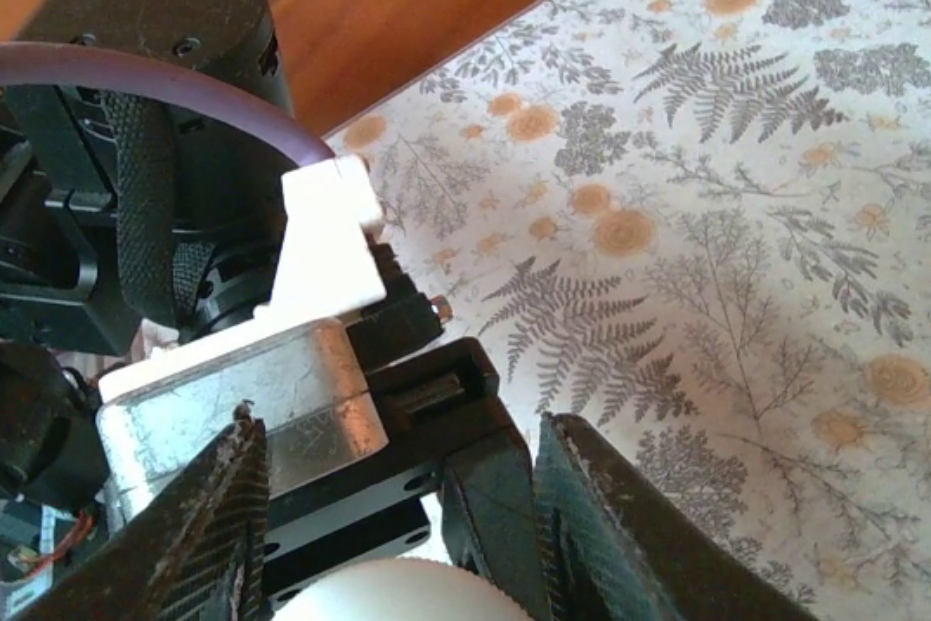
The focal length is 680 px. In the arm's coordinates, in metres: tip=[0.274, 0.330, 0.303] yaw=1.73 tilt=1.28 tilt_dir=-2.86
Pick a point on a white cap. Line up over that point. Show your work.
White cap: at (399, 607)
Spot straight below the gripper: (541, 603)
Gap right in the picture ≈ 0.004 m
Gap up in the picture ≈ -0.023 m
Picture right, in the arm's axes = (cos(yaw), sin(yaw)) = (cos(1.73), sin(1.73)) = (-0.159, 0.987)
Picture up, in the arm's axes = (-sin(yaw), cos(yaw)) = (-0.987, -0.159)
Move = gap right · picture right + gap up · picture up = 0.004 · (-0.159, 0.987) + (-0.023) · (-0.987, -0.159) = (0.022, 0.008) m
Goal = tip + move = (0.274, 0.330) + (0.022, 0.008) = (0.296, 0.338) m
Distance to move = √(0.022² + 0.008²) = 0.023 m
Lined up before the move (within 0.02 m)? 0.023 ≥ 0.02, so no
